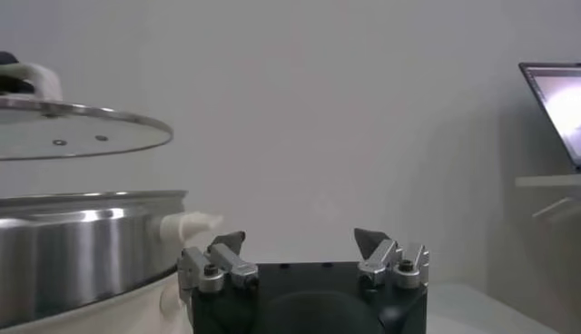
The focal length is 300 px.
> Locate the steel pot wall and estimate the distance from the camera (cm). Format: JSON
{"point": [83, 245], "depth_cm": 19}
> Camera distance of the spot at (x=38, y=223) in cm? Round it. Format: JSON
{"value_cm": 18}
